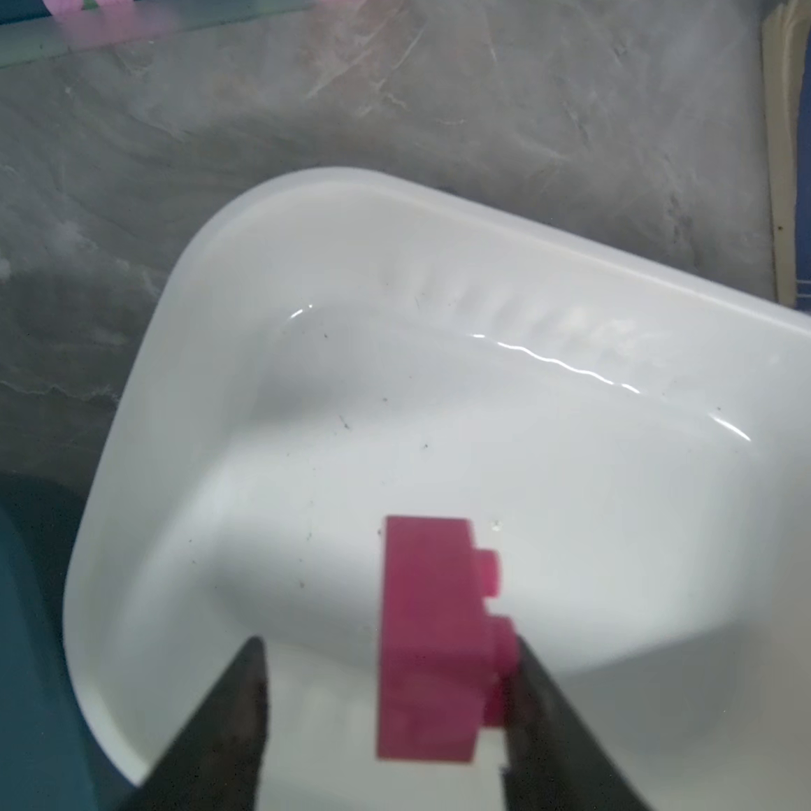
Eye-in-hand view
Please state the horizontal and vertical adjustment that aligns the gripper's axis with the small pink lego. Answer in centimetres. right 1 cm / up 2 cm
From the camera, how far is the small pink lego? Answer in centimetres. approximately 7 cm
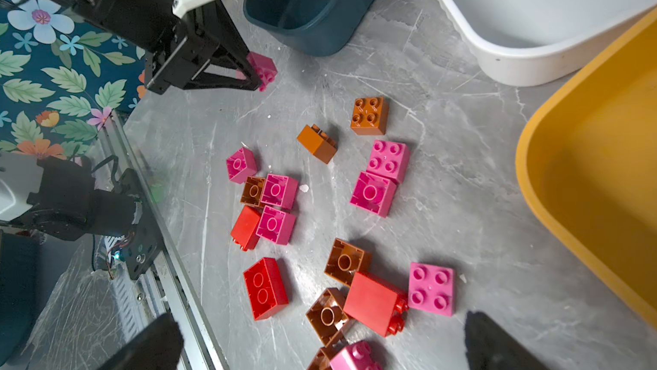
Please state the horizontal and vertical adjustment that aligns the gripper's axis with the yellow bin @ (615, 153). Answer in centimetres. right 20 cm / up 0 cm
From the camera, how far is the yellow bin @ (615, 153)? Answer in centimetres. approximately 20 cm
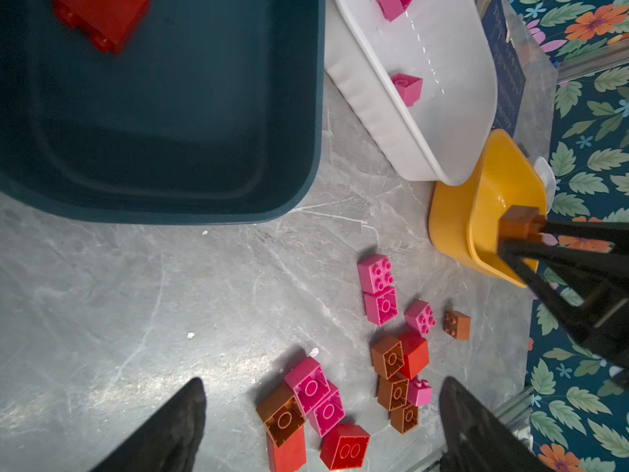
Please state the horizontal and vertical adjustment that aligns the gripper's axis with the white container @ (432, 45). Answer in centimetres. right 12 cm / up 14 cm
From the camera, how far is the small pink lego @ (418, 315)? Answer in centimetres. approximately 34 cm
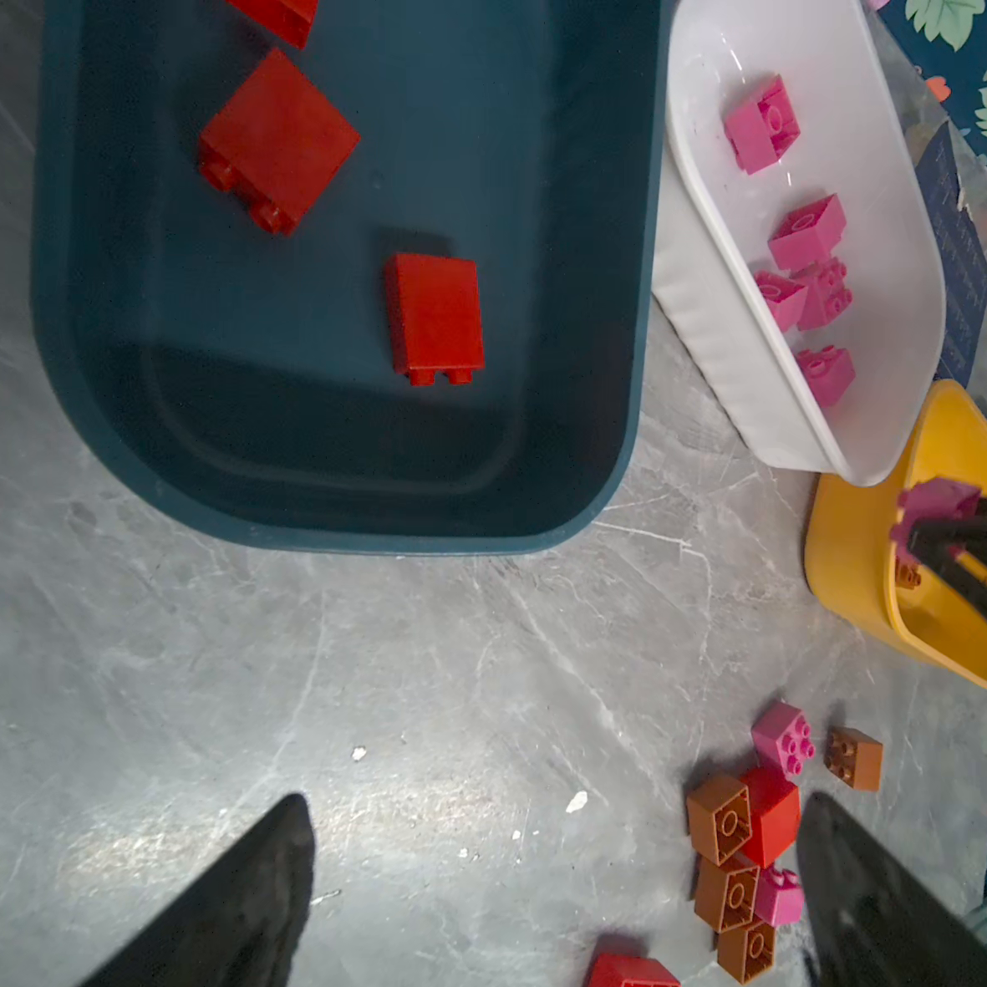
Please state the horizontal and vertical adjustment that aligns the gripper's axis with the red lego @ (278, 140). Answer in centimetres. left 9 cm / up 10 cm
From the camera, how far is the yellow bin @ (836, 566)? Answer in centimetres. approximately 36 cm
